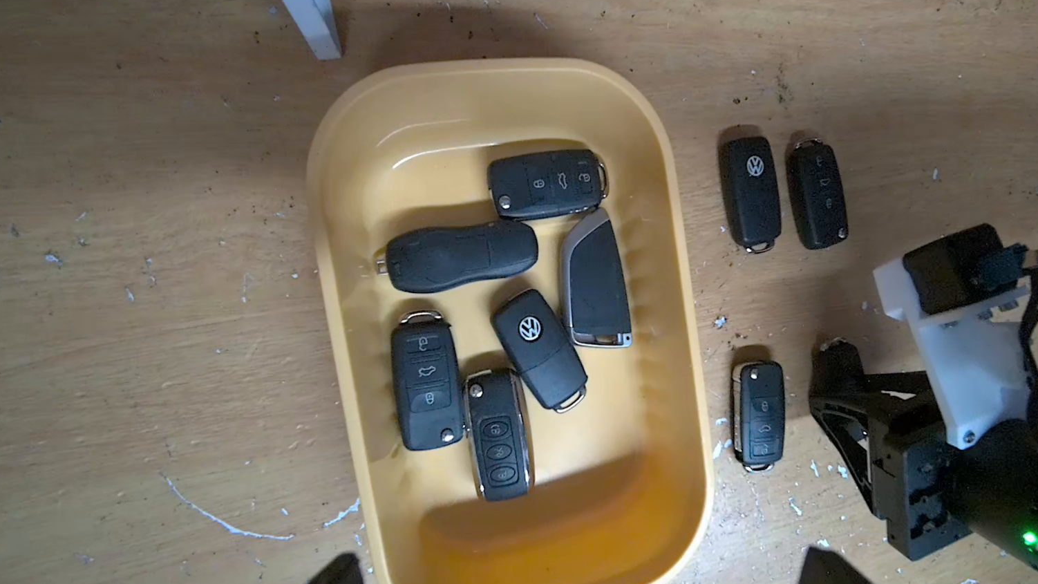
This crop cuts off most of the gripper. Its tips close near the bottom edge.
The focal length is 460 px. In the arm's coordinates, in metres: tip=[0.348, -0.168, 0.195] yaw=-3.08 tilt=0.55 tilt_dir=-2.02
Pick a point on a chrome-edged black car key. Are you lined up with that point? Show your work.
Chrome-edged black car key: at (502, 459)
Going straight down, the gripper lands at: (489, 409)
Gap right in the picture ≈ 0.007 m
Gap up in the picture ≈ -0.027 m
Picture right, in the arm's axes = (cos(yaw), sin(yaw)) = (cos(-3.08), sin(-3.08)) = (-0.998, -0.062)
Picture up, in the arm's axes = (-sin(yaw), cos(yaw)) = (0.062, -0.998)
Move = gap right * picture right + gap up * picture up = 0.007 * (-0.998, -0.062) + (-0.027) * (0.062, -0.998) = (-0.009, 0.027) m
Goal = tip + move = (0.348, -0.168) + (-0.009, 0.027) = (0.339, -0.141) m
Distance to move = sqrt((-0.009)^2 + 0.027^2) = 0.028 m
Lined up (within 0.02 m)? 0.028 >= 0.02, so no
